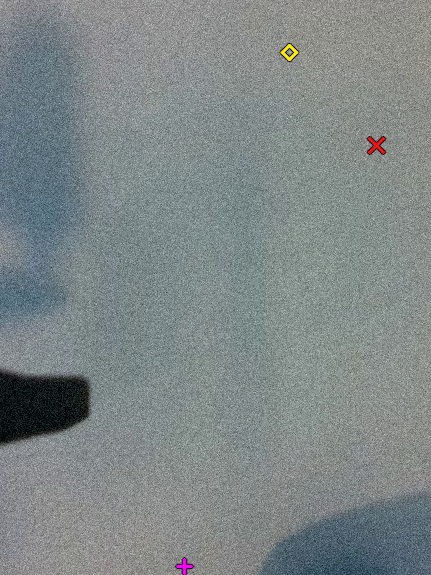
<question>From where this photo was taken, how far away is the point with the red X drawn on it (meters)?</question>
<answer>~0.337 m.</answer>
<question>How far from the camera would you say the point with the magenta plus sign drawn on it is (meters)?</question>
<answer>~0.272 m.</answer>
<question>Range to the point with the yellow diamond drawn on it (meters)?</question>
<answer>~0.306 m.</answer>
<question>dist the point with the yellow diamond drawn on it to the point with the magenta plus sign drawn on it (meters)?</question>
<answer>~0.253 m.</answer>
